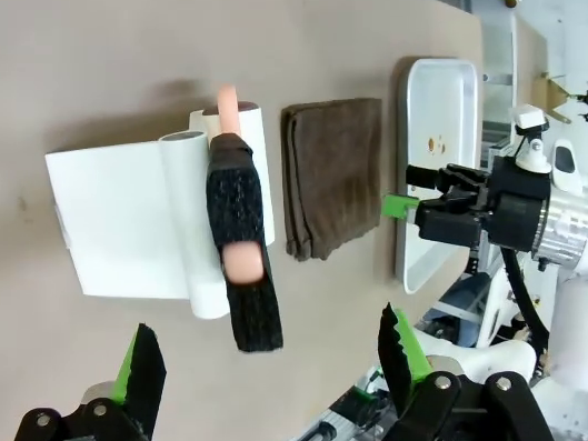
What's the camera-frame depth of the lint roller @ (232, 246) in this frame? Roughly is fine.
15 cm from the camera.
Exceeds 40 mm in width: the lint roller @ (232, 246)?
No
